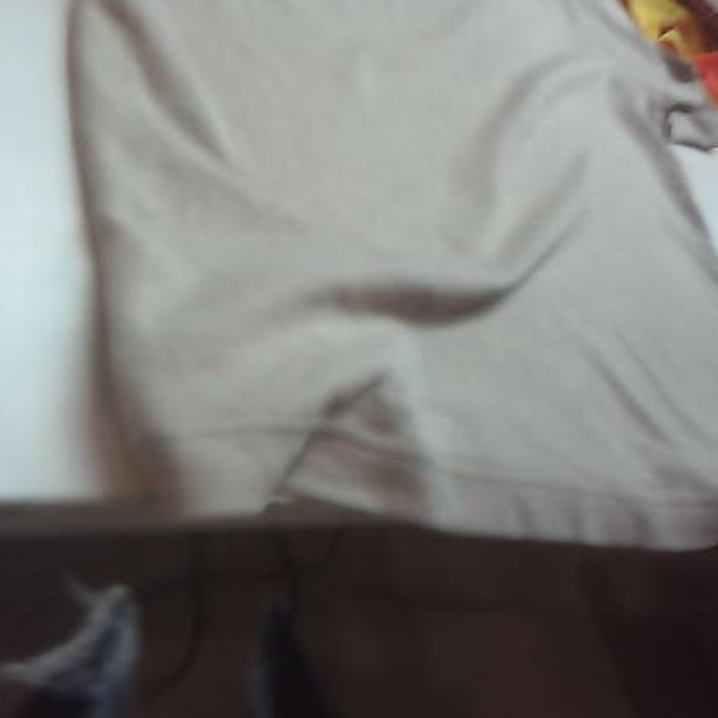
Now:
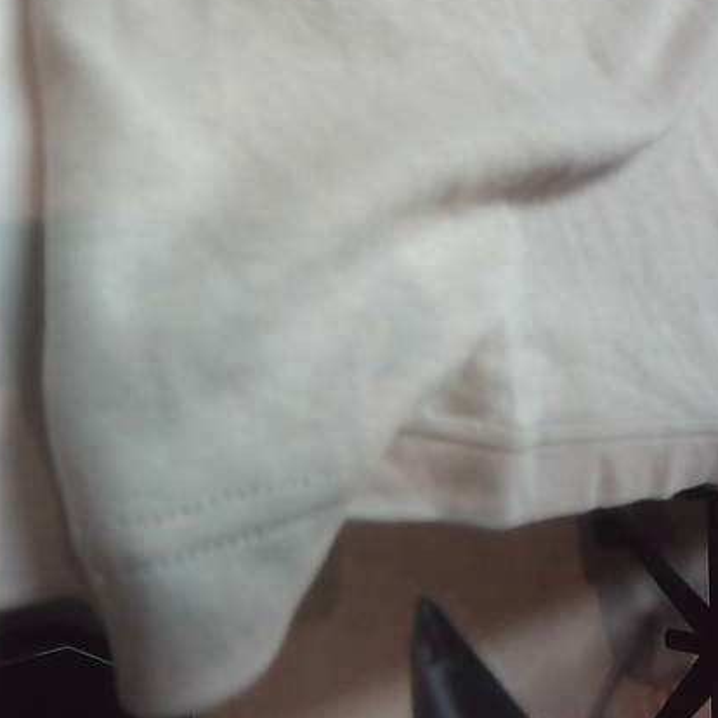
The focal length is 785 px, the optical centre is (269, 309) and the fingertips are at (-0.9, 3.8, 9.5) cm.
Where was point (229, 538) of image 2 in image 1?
[219, 434]
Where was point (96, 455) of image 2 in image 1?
[140, 390]
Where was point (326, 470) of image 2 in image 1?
[275, 413]
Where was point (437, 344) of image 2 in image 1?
[345, 371]
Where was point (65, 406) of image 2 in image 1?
[122, 369]
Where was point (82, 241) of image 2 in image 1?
[127, 297]
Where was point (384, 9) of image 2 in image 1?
[290, 213]
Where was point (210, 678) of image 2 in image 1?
[214, 499]
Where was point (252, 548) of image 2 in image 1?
[233, 441]
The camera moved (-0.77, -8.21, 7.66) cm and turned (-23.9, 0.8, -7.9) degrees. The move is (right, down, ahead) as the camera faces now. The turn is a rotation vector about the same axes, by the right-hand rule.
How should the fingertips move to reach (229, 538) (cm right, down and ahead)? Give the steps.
Same point in image 1: (219, 434)
Lens distortion: small
Without the rotation = (219, 434) rotated by (23.9, -0.8, 7.9) degrees = (213, 93)
Disparity in y = 93 - 538 = -445 px
Pixels from centre = 93 - 309 = -216 px
Depth = (focal length * move down - pixels from centre * move ahead) / disparity = (785 * (-8.21) - (-216) * 7.66) / (-445) = (-6444.85 - (-1654.56)) / (-445) = -4790.29 / (-445) = 10.8 cm
Right of the camera = (x - centre x) * depth / focal length = (229 - 269) * 10.8 / 785 = -0.6 cm
Down from the camera = (y - centre y) * depth / focal length = (538 - 309) * 10.8 / 785 = 3.2 cm
From the fingertips = (right, down, depth) - fingertips = (-0.6, 3.2, 10.8) - (-0.9, 3.8, 9.5) = (0.3, -0.6, 1.3) cm
If I closed now, would that point be between the fingertips? maybe
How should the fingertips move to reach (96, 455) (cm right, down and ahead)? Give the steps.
Same point in image 1: (140, 390)
Lens distortion: small
Without the rotation = (140, 390) rotated by (23.9, -0.8, 7.9) degrees = (135, 34)
Disparity in y = 34 - 455 = -421 px
Pixels from centre = 34 - 309 = -275 px
Depth = (focal length * move down - pixels from centre * move ahead) / disparity = (785 * (-8.21) - (-275) * 7.66) / (-421) = (-6444.85 - (-2106.5)) / (-421) = -4338.35 / (-421) = 10.3 cm
Right of the camera = (x - centre x) * depth / focal length = (96 - 269) * 10.3 / 785 = -2.3 cm
Down from the camera = (y - centre y) * depth / focal length = (455 - 309) * 10.3 / 785 = 1.9 cm
From the fingertips = (right, down, depth) - fingertips = (-2.3, 1.9, 10.3) - (-0.9, 3.8, 9.5) = (-1.4, -1.9, 0.8) cm
If I closed now, would that point be between the fingertips? no
